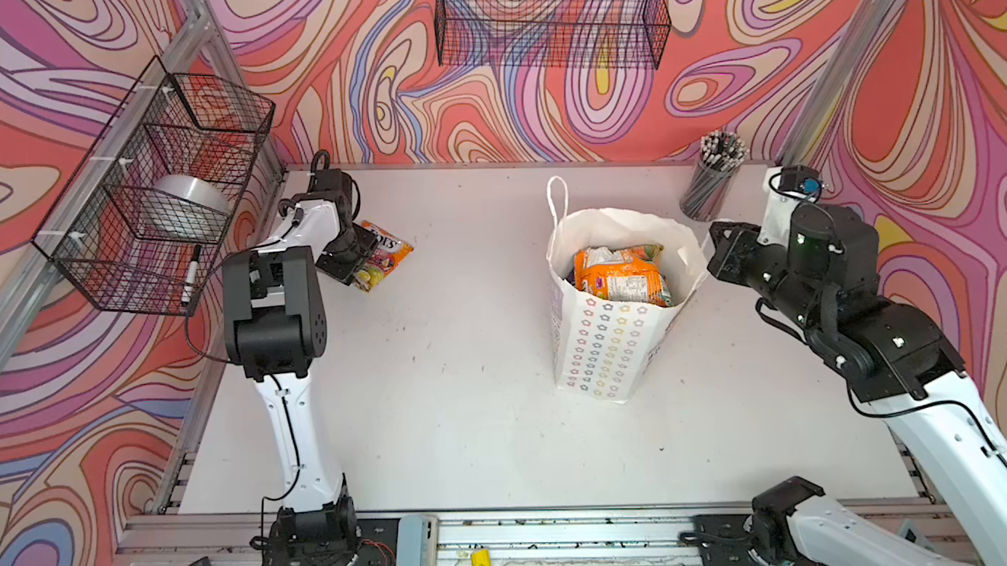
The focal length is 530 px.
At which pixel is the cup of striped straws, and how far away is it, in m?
(723, 153), 1.016 m
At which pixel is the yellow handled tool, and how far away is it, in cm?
(481, 559), 71.5 cm
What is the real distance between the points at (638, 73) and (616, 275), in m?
0.50
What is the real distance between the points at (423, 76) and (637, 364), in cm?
70.2
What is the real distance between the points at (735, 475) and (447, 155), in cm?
85.4
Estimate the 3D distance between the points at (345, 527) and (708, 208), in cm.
87.0
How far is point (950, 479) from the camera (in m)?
0.42
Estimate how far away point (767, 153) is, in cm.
128.5
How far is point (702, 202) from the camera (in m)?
1.11
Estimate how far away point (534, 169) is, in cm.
127.9
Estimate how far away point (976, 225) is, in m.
0.76
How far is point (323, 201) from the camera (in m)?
0.75
